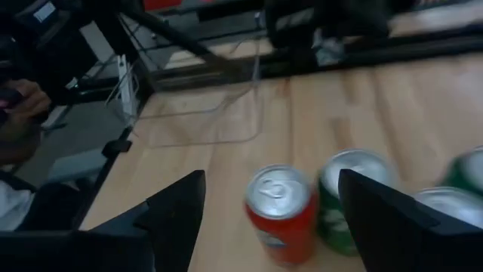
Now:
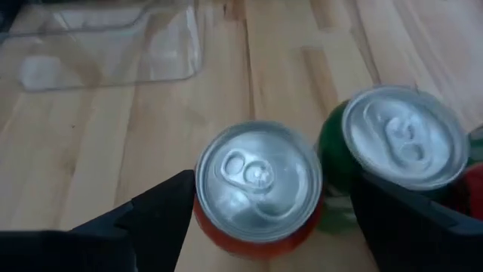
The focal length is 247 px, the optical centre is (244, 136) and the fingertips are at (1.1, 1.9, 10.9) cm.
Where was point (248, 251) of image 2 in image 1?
[272, 227]
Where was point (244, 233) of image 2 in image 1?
[270, 216]
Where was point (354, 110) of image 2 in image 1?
[334, 159]
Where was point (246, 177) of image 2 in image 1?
[272, 191]
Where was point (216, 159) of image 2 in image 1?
[258, 183]
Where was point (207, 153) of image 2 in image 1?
[253, 180]
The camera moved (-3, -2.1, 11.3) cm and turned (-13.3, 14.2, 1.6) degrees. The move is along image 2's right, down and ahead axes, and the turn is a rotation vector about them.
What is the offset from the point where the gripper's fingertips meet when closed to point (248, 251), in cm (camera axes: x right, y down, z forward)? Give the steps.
Match in image 1: (272, 227)
Lens distortion: small
With the camera's turn undone = (272, 227) rotated by (13.3, -14.2, -1.6) degrees = (212, 166)
Disparity in y = 166 - 251 = -85 px
Pixels from centre = 166 - 136 = 30 px
Depth = (focal length * move down - pixels from centre * move ahead) / disparity = (247 * (-2.1) - 30 * 11.3) / (-85) = (-518.7 - 339) / (-85) = -857.7 / (-85) = 10.1 cm
Right of the camera = (x - centre x) * depth / focal length = (248 - 244) * 10.1 / 247 = 0.2 cm
Down from the camera = (y - centre y) * depth / focal length = (251 - 136) * 10.1 / 247 = 4.7 cm
From the fingertips = (right, down, depth) - fingertips = (0.2, 4.7, 10.1) - (1.1, 1.9, 10.9) = (-0.9, 2.8, -0.8) cm
Between the fingers? no
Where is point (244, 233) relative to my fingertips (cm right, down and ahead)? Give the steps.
Match in image 1: (270, 216)
Lens distortion: small
With the camera's turn undone = (270, 216) rotated by (13.3, -14.2, -1.6) degrees = (210, 156)
Disparity in y = 156 - 233 = -77 px
Pixels from centre = 156 - 136 = 20 px
Depth = (focal length * move down - pixels from centre * move ahead) / disparity = (247 * (-2.1) - 20 * 11.3) / (-77) = (-518.7 - 226) / (-77) = -744.7 / (-77) = 9.7 cm
Right of the camera = (x - centre x) * depth / focal length = (244 - 244) * 9.7 / 247 = 0.0 cm
Down from the camera = (y - centre y) * depth / focal length = (233 - 136) * 9.7 / 247 = 3.8 cm
From the fingertips = (right, down, depth) - fingertips = (0.0, 3.8, 9.7) - (1.1, 1.9, 10.9) = (-1.1, 1.9, -1.2) cm
Between the fingers? maybe
